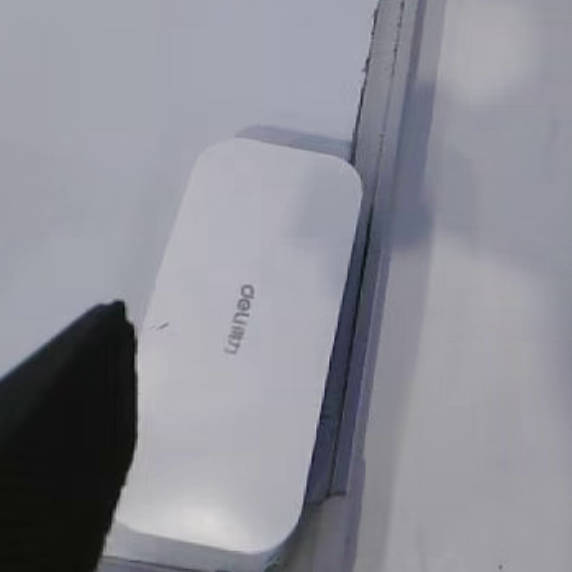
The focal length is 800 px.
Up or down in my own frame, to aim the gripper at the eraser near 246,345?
down

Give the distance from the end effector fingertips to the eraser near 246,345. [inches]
roughly 5.7 inches

